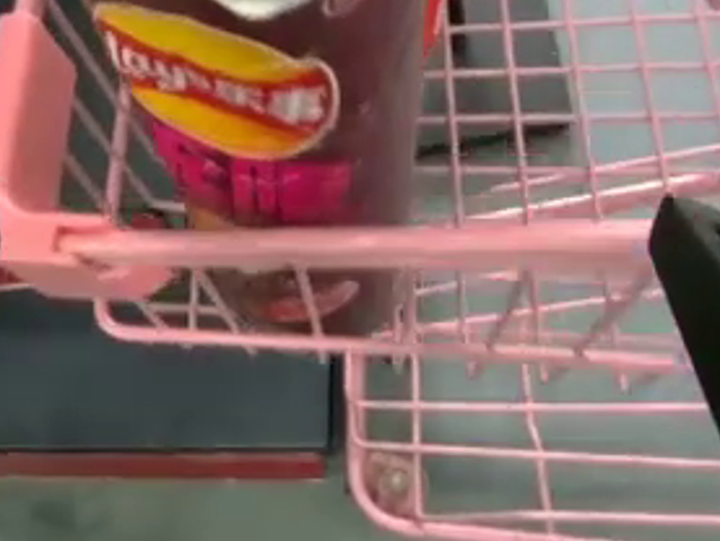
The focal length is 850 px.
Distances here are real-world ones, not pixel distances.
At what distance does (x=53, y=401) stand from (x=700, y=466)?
631mm

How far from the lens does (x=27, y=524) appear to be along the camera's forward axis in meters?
0.938

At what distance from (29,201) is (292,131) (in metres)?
0.091

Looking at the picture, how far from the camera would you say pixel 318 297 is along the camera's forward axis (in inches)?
9.57

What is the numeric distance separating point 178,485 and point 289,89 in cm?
83.9

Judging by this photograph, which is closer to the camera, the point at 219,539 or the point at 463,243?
the point at 463,243

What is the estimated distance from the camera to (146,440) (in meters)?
0.836

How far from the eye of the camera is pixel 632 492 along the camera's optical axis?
33.54 inches

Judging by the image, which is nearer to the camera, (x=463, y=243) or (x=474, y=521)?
(x=463, y=243)

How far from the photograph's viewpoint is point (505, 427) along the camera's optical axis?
870 millimetres

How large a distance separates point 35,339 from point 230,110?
2.649ft

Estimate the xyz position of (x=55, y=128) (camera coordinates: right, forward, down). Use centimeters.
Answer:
(-8.7, 23.5, -4.0)

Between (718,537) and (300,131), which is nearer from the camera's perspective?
(300,131)

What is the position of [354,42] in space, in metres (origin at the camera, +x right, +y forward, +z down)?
(-0.001, 0.146, -0.039)

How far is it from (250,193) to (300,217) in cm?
1.4

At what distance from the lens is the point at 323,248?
0.191 meters

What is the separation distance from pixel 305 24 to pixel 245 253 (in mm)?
71

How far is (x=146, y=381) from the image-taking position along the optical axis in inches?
33.66

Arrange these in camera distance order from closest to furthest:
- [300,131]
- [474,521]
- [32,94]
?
[300,131], [32,94], [474,521]

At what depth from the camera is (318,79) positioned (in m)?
0.150

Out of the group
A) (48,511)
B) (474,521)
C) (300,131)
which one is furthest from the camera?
(48,511)

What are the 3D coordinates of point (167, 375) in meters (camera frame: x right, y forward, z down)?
(-0.196, 0.852, 0.107)

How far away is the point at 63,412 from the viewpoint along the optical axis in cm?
86.0
